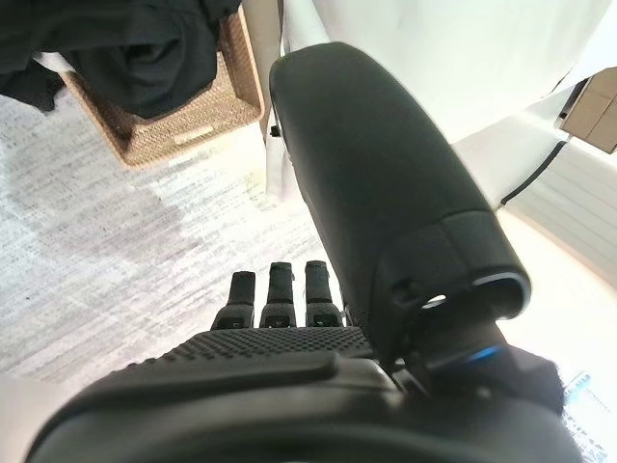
Where along the depth axis is the surface at [475, 47], counting from the camera? Round it.
51 cm.
Camera distance of the surface at [474, 52]? Round it.
52 cm.
From the viewpoint of this shot, is the surface at [474, 40] under 31 cm away? Write 1 for yes and 0 for no.
0
